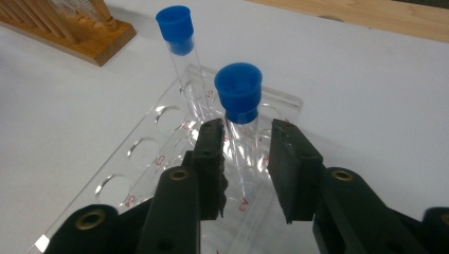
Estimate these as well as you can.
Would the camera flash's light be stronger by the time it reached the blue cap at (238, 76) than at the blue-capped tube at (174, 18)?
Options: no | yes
yes
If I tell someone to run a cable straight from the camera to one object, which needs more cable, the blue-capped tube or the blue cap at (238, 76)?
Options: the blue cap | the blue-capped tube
the blue-capped tube
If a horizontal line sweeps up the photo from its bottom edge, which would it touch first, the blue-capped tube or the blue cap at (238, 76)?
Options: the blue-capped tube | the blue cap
the blue cap
